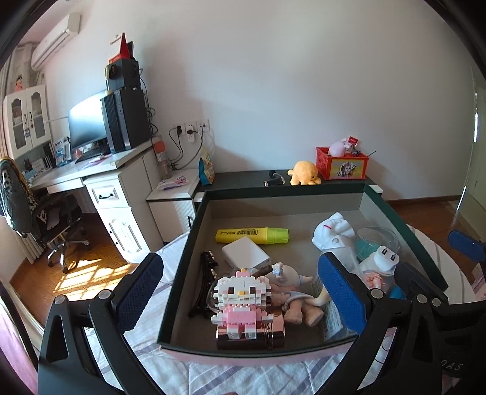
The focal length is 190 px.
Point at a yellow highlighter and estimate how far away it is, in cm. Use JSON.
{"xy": [258, 235], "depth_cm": 24.9}
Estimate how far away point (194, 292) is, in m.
0.183
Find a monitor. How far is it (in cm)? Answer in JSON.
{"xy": [90, 117], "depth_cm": 95.8}
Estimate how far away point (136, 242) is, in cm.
101.3
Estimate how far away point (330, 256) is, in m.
0.096
